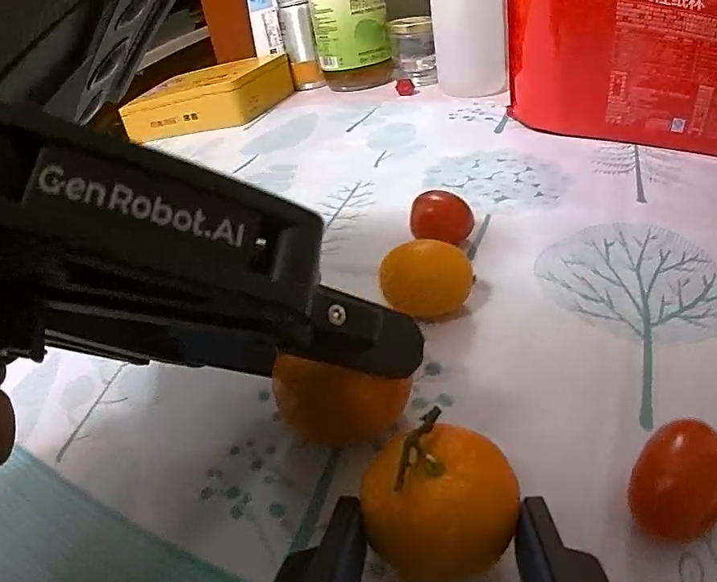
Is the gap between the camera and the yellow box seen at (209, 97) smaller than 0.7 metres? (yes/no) Yes
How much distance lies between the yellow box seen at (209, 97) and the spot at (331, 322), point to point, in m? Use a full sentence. The spot at (331, 322) lies at a distance from the yellow box seen at (209, 97) of about 0.418 metres.
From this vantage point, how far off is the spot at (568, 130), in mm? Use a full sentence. The depth of the spot at (568, 130) is 313 millimetres.
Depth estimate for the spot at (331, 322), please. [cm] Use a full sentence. From the lens, the spot at (331, 322) is about 11.4 centimetres away.
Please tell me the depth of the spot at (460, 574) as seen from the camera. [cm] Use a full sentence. From the lens, the spot at (460, 574) is about 9.8 centimetres away.
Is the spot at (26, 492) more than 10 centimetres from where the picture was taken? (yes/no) Yes
